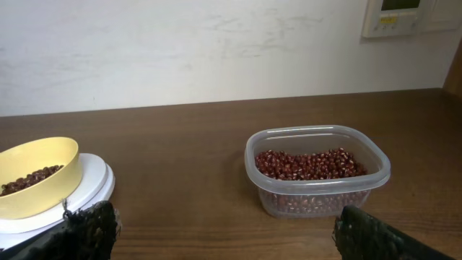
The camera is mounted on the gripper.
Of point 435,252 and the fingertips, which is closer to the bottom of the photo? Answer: Point 435,252
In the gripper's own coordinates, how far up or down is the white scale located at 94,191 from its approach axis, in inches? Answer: Down: 5 in
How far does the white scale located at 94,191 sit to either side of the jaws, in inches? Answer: Left: 7 in
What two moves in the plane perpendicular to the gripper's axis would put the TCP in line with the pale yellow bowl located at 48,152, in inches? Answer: Left: 10 in, down: 4 in
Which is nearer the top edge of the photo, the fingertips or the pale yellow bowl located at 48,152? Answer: The pale yellow bowl located at 48,152
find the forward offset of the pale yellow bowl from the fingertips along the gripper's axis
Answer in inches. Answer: 9 in
